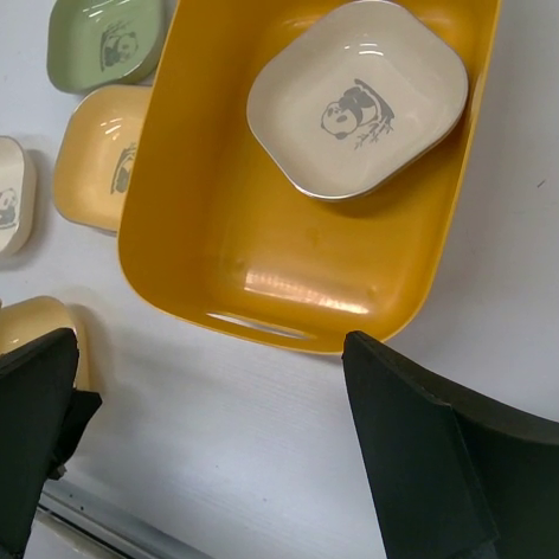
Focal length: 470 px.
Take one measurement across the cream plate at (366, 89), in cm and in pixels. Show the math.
Physical size ≈ 14.4 cm
Edge pixels: (276, 163), (435, 35)
Apparent size = √((435 - 276)² + (163 - 35)²) = 204 px
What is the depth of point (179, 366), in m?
0.416
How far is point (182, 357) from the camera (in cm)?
41.5
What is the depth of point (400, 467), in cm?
10.0
